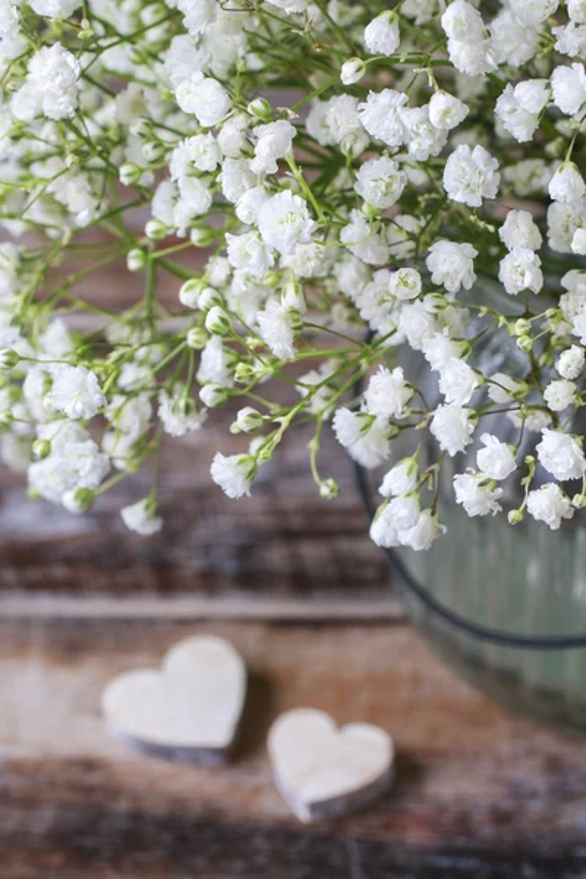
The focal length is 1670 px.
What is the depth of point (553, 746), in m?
0.36
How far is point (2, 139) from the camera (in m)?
0.25
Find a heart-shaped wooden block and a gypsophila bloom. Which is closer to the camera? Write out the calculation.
Heart-shaped wooden block: at (182, 702), depth ≈ 36.3 cm
Gypsophila bloom: at (470, 176), depth ≈ 23.3 cm
Comparison: 23.3 < 36.3
Closer: gypsophila bloom
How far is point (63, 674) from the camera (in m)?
0.39
